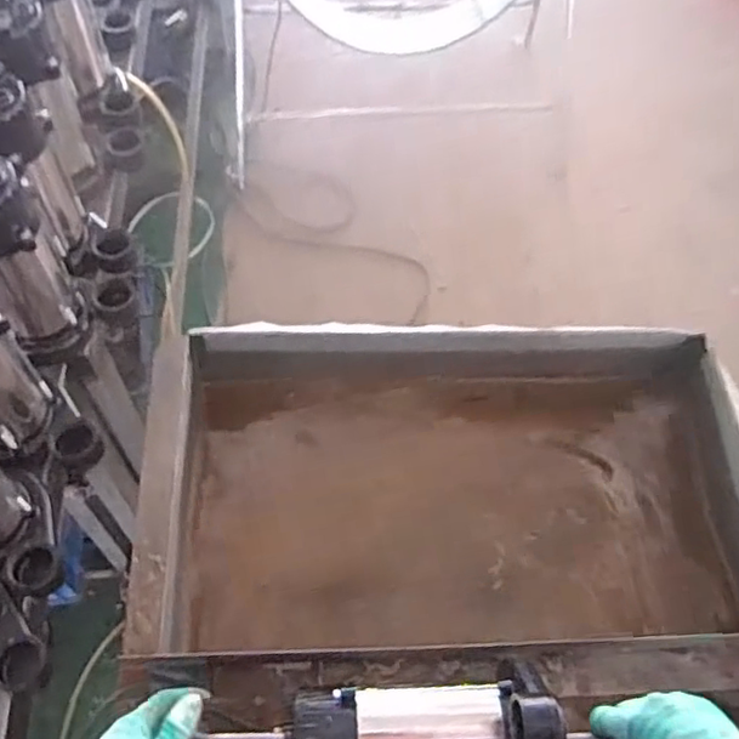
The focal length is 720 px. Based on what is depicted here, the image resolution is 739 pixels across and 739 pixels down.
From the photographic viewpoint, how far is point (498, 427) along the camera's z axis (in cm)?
103.0

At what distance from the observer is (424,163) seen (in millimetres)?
2167

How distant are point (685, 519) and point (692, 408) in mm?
156

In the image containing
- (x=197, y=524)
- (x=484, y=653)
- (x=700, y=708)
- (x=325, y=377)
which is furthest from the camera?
(x=325, y=377)

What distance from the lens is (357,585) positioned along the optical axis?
0.956 metres

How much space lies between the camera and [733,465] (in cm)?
88.8

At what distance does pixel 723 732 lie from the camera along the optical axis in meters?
0.558

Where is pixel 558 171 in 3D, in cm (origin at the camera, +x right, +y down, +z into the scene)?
(56.3, -57.0, 228.4)

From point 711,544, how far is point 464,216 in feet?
4.773

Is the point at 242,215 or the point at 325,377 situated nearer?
the point at 325,377

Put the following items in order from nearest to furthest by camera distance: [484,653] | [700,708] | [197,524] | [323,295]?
1. [700,708]
2. [484,653]
3. [197,524]
4. [323,295]

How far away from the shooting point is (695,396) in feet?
3.248

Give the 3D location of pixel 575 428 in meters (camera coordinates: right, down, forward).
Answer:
(0.288, 0.088, 1.009)

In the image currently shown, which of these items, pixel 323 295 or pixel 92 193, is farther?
pixel 323 295

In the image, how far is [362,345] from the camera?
38.86 inches

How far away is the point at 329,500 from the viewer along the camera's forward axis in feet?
3.210

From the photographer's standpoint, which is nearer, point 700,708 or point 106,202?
point 700,708

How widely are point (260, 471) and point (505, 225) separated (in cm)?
147.1

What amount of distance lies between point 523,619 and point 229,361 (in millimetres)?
527

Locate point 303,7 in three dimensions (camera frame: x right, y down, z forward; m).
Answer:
(-0.172, -0.914, 2.049)

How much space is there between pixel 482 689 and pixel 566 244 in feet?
5.879

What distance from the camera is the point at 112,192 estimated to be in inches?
41.71

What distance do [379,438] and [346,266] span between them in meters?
1.183
